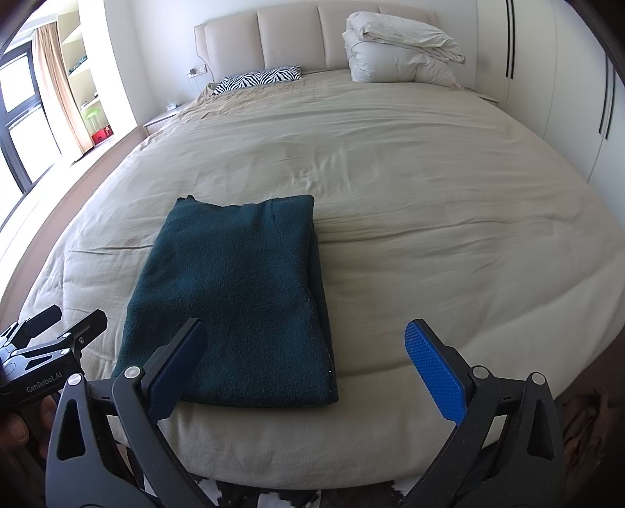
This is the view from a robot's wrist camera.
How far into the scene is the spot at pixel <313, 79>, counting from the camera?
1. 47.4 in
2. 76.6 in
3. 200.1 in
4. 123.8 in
1
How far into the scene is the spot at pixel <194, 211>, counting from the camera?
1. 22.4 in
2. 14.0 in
2
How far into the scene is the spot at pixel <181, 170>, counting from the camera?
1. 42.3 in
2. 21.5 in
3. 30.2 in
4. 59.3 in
2
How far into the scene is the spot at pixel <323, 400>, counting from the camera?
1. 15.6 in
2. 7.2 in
2
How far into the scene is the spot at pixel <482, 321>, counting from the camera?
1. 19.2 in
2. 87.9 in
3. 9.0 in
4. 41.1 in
3
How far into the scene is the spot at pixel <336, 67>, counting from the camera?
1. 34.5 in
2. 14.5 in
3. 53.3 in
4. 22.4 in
3
